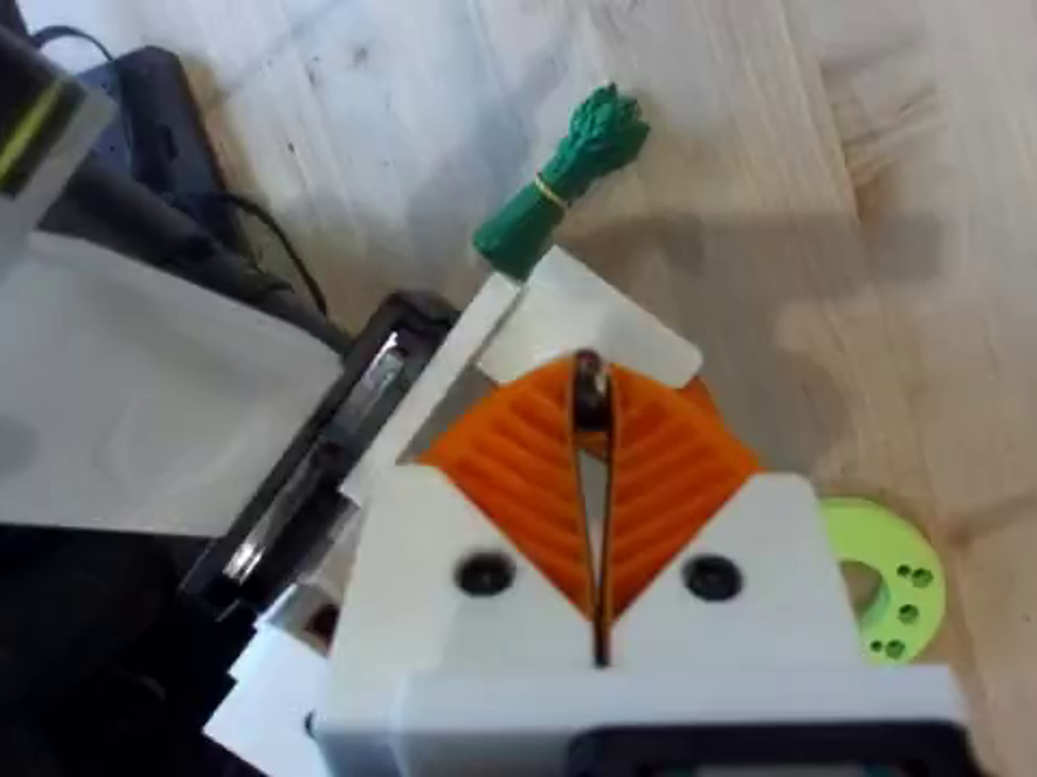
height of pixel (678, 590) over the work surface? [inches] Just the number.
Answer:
11.3
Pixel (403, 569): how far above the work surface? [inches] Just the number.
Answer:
11.3
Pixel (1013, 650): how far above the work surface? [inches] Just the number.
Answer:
0.0
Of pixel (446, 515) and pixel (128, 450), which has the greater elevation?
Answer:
pixel (446, 515)
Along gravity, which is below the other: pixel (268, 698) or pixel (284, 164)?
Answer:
pixel (284, 164)
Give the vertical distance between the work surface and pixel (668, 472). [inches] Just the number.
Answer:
10.1
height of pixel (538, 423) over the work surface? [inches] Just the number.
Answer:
9.7
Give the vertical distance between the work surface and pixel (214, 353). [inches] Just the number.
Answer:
8.8
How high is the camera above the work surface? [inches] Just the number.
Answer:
15.3
